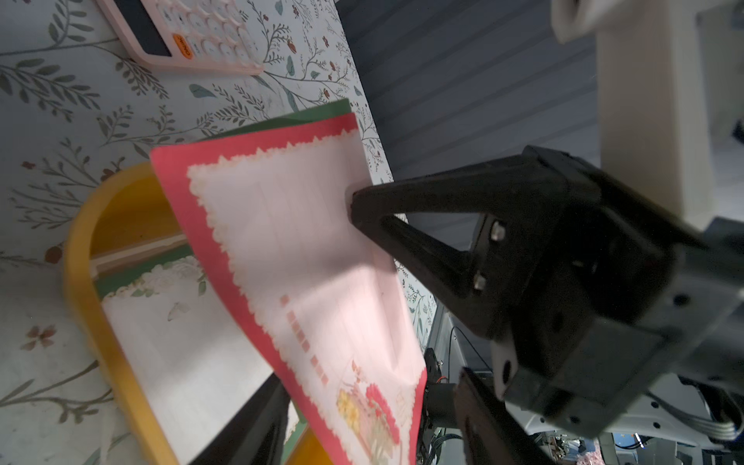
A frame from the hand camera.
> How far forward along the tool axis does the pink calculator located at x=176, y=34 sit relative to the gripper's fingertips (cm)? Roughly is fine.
18 centimetres
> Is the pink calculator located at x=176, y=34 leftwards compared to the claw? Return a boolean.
true
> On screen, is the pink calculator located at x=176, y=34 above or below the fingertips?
above
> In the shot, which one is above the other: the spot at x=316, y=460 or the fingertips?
the fingertips
